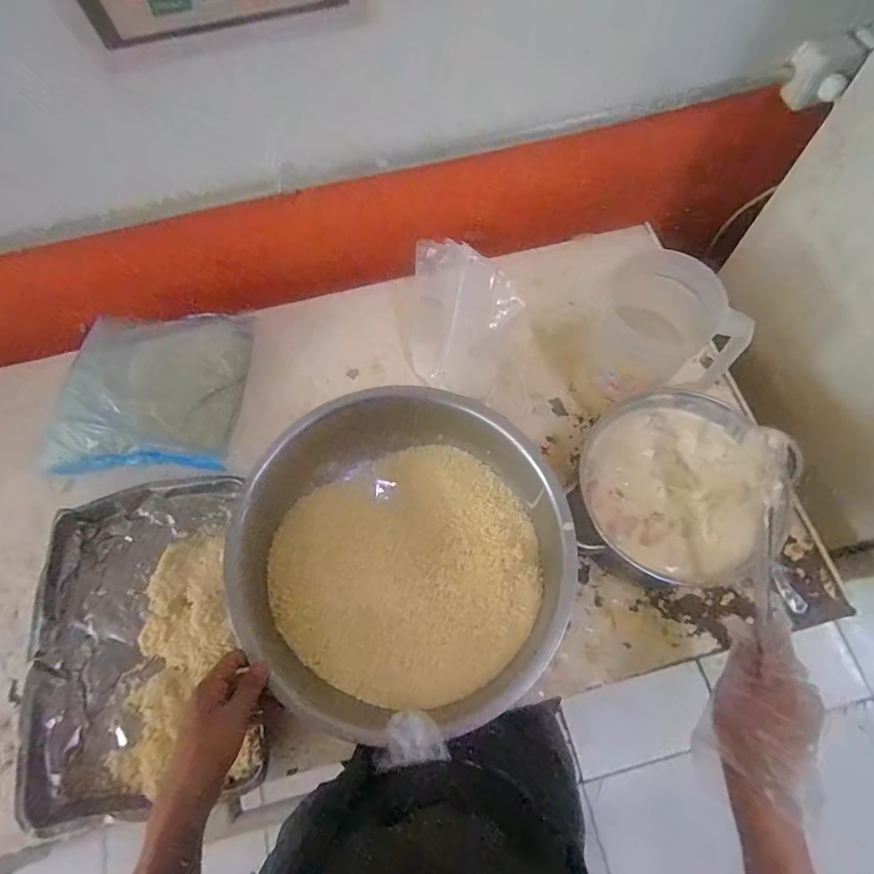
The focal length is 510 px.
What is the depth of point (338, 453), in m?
0.559
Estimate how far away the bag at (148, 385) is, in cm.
75.8
